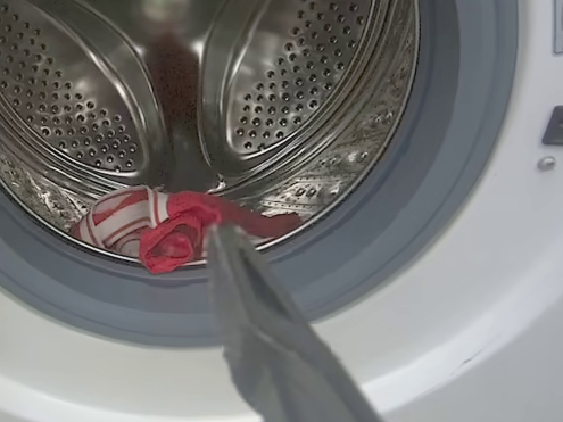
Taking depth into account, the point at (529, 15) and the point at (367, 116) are 40.2 centimeters apart.
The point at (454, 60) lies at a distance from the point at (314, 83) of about 41.5 centimeters.
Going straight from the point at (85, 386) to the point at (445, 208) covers 27.0 centimeters.
